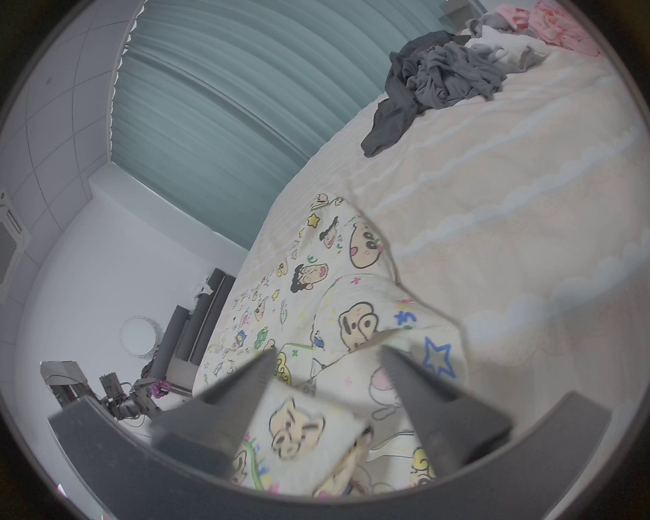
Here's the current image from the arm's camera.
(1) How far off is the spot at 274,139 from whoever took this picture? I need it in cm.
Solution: About 125.5 cm
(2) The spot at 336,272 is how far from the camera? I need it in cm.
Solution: About 19.9 cm
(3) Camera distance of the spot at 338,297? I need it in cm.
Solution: About 14.3 cm
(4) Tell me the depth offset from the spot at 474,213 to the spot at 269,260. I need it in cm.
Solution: About 38.7 cm
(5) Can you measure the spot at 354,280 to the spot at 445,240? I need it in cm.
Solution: About 8.0 cm
